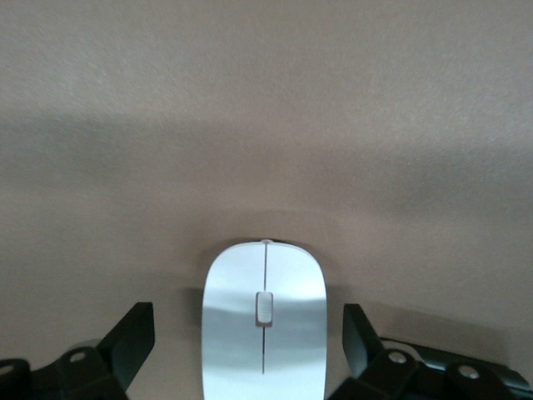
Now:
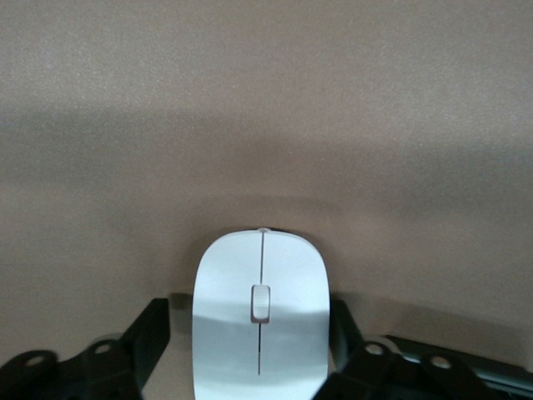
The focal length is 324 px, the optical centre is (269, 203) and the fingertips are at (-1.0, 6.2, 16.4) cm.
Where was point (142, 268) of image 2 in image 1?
[154, 277]
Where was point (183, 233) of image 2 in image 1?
[192, 244]
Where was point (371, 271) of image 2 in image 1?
[365, 278]
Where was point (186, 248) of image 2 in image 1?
[195, 258]
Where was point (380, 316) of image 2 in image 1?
[374, 319]
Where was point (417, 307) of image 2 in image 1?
[408, 311]
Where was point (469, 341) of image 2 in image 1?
[456, 342]
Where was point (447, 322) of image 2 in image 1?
[436, 324]
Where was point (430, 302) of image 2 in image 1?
[420, 307]
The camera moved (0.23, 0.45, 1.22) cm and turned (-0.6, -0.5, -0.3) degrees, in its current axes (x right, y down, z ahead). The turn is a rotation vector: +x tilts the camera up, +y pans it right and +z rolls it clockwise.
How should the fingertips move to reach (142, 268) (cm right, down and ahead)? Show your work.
In image 1: (154, 277)
Lens distortion: small
Without the rotation = (154, 277) rotated by (0.6, 0.5, 0.3) degrees = (157, 273)
Disparity in x = 157 − 142 = 15 px
Pixels from centre = 157 − 269 = -112 px
Depth = (focal length × move right − pixels from centre × move ahead) ÷ disparity = (324 × 0.23 − (-112) × 1.22) ÷ 15 = (74.52 − (-136.64)) ÷ 15 = 211.16 ÷ 15 = 14.1 cm
Right of the camera = (x − centre x) × depth ÷ focal length = (142 − 269) × 14.1 ÷ 324 = -5.5 cm
Down from the camera = (y − centre y) × depth ÷ focal length = (268 − 203) × 14.1 ÷ 324 = 2.8 cm
From the fingertips = (right, down, depth) − fingertips = (-5.5, 2.8, 14.1) − (-1.0, 6.2, 16.4) = (-4.5, -3.4, -2.3) cm
Would the fingertips close on that exact spot? no
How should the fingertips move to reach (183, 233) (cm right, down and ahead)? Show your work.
In image 1: (192, 244)
Lens distortion: small
Without the rotation = (192, 244) rotated by (0.6, 0.5, 0.3) degrees = (195, 240)
Disparity in x = 195 − 183 = 12 px
Pixels from centre = 195 − 269 = -74 px
Depth = (focal length × move right − pixels from centre × move ahead) ÷ disparity = (324 × 0.23 − (-74) × 1.22) ÷ 12 = (74.52 − (-90.28)) ÷ 12 = 164.8 ÷ 12 = 13.7 cm
Right of the camera = (x − centre x) × depth ÷ focal length = (183 − 269) × 13.7 ÷ 324 = -3.6 cm
Down from the camera = (y − centre y) × depth ÷ focal length = (233 − 203) × 13.7 ÷ 324 = 1.3 cm
From the fingertips = (right, down, depth) − fingertips = (-3.6, 1.3, 13.7) − (-1.0, 6.2, 16.4) = (-2.6, -4.9, -2.7) cm
Would the fingertips close on that exact spot? no
